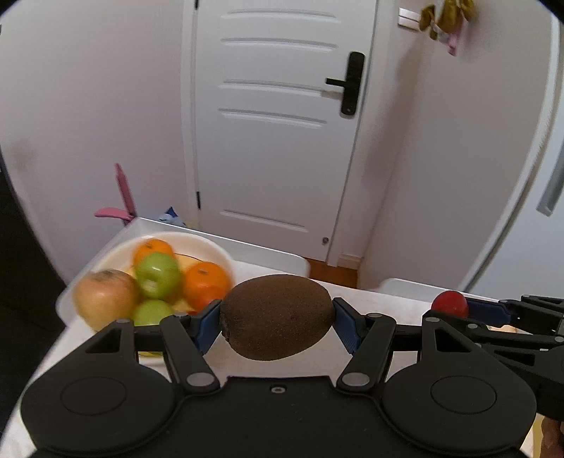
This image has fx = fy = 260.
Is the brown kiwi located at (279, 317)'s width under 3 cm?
no
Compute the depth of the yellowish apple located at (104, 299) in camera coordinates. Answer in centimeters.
20.7
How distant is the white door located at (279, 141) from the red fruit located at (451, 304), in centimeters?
110.9
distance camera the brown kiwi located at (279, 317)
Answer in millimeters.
121
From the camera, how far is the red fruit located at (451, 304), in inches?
6.1
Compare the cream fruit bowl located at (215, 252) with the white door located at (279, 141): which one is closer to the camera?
cream fruit bowl
